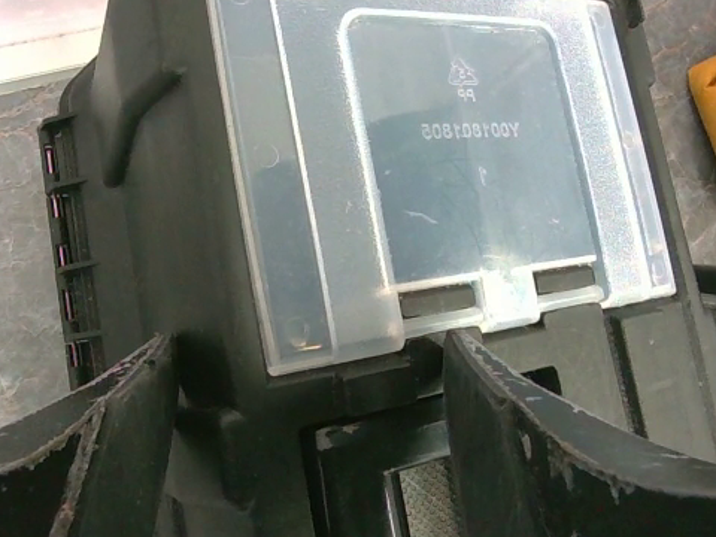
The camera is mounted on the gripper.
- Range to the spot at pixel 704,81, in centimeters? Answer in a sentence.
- The camera sees the spot at pixel 704,81 at a depth of 54.8 cm.
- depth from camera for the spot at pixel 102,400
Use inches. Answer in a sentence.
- The spot at pixel 102,400 has a depth from the camera of 3.8 in.
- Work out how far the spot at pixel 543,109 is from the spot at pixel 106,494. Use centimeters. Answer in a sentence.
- The spot at pixel 543,109 and the spot at pixel 106,494 sit about 15.0 cm from each other.
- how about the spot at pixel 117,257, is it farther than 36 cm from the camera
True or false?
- false
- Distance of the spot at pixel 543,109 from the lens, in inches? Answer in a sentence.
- From the viewpoint of this photo, the spot at pixel 543,109 is 6.8 in away.
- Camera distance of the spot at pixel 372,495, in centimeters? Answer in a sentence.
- In this image, the depth of the spot at pixel 372,495 is roughly 13.2 cm.
